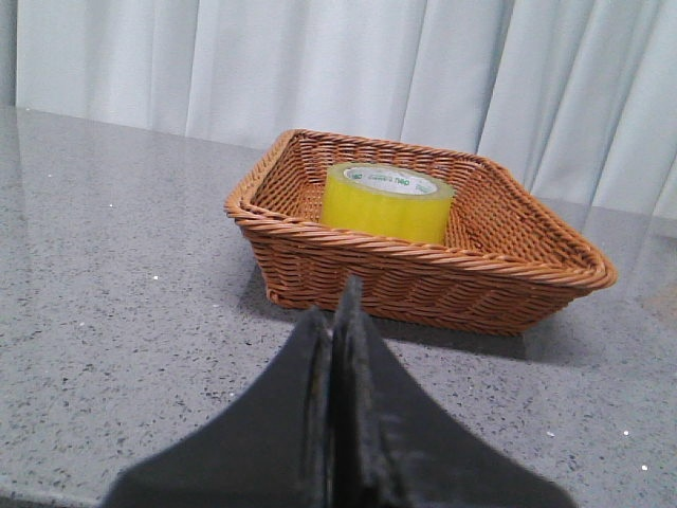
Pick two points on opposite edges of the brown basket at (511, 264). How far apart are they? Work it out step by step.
Actual size: about 23.5 cm
Edges: (227, 209), (605, 258)
Size in pixels = sqrt((605 - 227)^2 + (258 - 209)^2) = 381 px
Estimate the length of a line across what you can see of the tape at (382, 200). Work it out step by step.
Actual size: about 10.3 cm
Edges: (325, 190), (448, 212)
Size in pixels = sqrt((448 - 325)^2 + (212 - 190)^2) = 125 px
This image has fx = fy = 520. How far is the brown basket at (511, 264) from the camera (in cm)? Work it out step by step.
Depth = focal length * actual size / size in pixels = 520 * 23.5 / 381 = 32.1 cm
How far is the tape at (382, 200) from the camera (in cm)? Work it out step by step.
Depth = focal length * actual size / size in pixels = 520 * 10.3 / 125 = 42.8 cm
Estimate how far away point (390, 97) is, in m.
0.748
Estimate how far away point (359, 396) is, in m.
0.082
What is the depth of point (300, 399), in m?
0.078
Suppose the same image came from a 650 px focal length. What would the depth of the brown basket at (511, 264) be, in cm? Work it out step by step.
Depth = focal length * actual size / size in pixels = 650 * 23.5 / 381 = 40.1 cm
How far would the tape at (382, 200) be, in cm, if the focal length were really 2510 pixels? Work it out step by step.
Depth = focal length * actual size / size in pixels = 2510 * 10.3 / 125 = 206.8 cm
